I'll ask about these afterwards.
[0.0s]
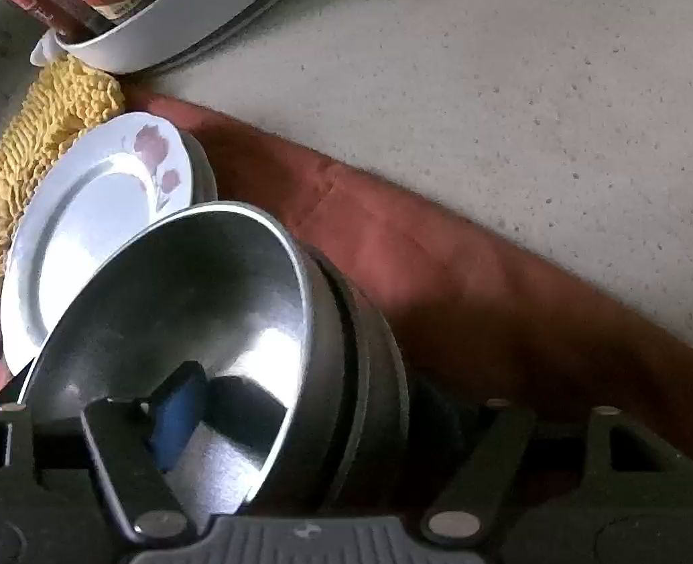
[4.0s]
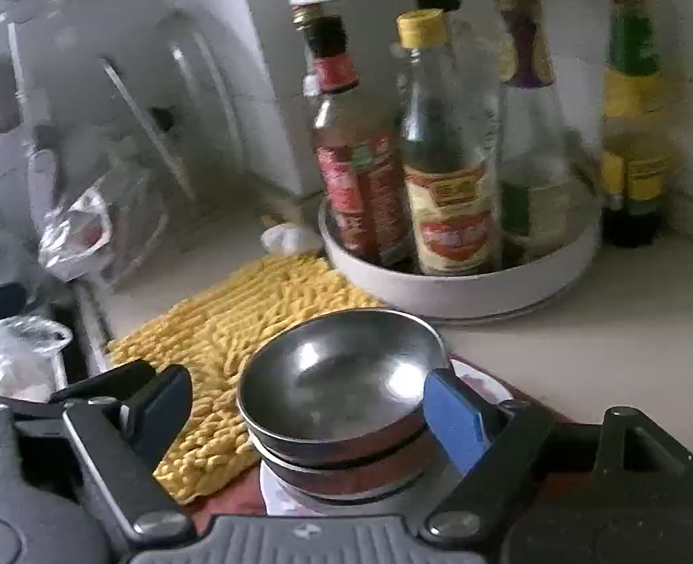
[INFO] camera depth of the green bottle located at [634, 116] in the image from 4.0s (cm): 37.4
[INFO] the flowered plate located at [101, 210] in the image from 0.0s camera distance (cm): 27.1
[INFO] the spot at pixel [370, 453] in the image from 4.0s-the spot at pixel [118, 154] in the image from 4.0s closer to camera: spot at pixel [370, 453] in the image from 4.0s
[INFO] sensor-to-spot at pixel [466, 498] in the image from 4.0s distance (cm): 6.5
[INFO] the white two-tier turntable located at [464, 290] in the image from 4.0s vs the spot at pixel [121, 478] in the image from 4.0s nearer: spot at pixel [121, 478] in the image from 4.0s
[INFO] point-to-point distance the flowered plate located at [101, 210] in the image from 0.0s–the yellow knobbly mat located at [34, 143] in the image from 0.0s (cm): 18.5
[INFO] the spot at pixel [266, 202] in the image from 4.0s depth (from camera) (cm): 65.3
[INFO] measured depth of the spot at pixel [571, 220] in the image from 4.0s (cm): 41.3
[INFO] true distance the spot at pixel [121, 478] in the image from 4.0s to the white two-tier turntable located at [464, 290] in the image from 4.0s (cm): 35.9
